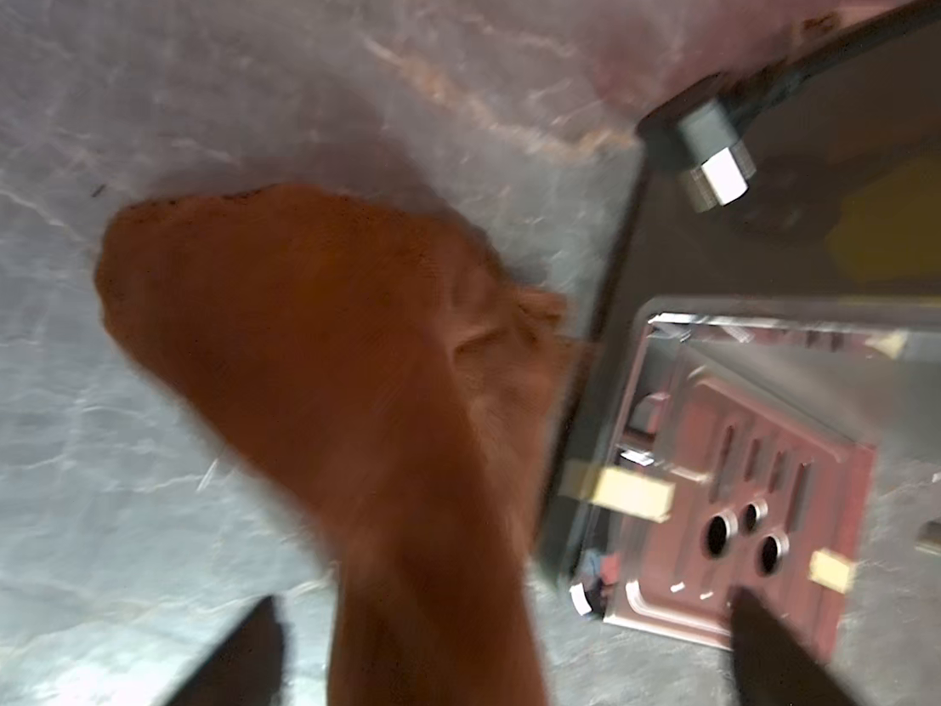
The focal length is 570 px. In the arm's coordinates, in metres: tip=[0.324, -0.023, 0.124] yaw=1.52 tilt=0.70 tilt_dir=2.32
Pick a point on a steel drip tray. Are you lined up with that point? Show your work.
Steel drip tray: pixel (738, 540)
Going straight down, the gripper lands at: (336, 461)
Offset right in the image ≈ 0.155 m
Offset up in the image ≈ -0.043 m
Image right, in the arm's axes = (cos(yaw), sin(yaw)) = (cos(1.52), sin(1.52)) = (0.051, 0.999)
Image up, in the arm's axes = (-sin(yaw), cos(yaw)) = (-0.999, 0.051)
Move = offset right * image right + offset up * image up = 0.155 * (0.051, 0.999) + (-0.043) * (-0.999, 0.051) = (0.051, 0.153) m
Target = tip + move = (0.324, -0.023) + (0.051, 0.153) = (0.375, 0.130) m
Length of the move = sqrt(0.051^2 + 0.153^2) = 0.161 m
Lined up (within 0.02 m)? 0.161 >= 0.02, so no
